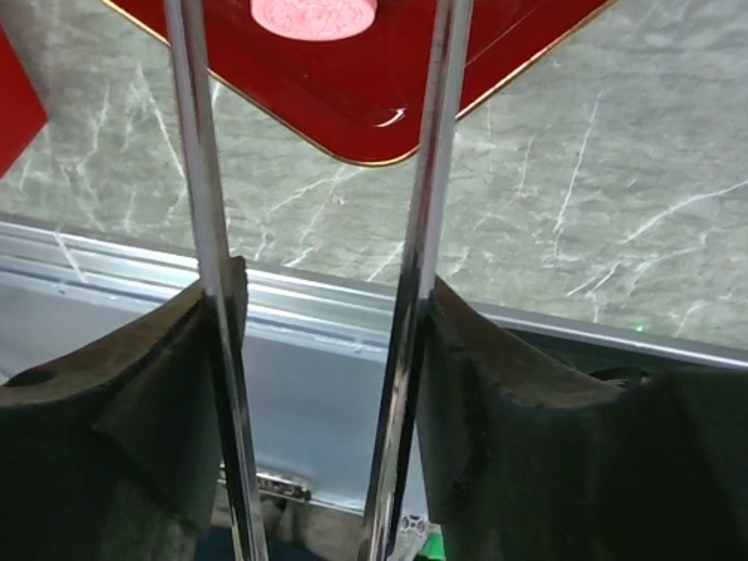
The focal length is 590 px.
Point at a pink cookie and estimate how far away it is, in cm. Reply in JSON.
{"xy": [314, 2], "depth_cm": 20.3}
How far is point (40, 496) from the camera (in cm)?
5.4
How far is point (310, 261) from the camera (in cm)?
36.9
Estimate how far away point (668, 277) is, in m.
0.308
